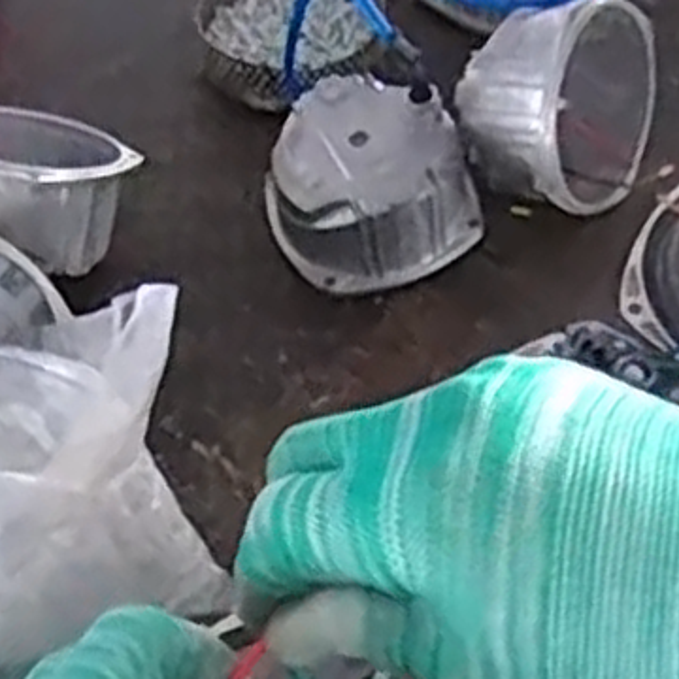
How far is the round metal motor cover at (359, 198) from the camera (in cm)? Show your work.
Edges: (264, 199), (479, 199)
Physical span: about 13.9 cm
Span in pixels = 479 - 264 = 215 px
Focal length: about 1260 px
Depth = focal length * physical span / span in pixels = 1260 * 13.9 / 215 = 81.5 cm
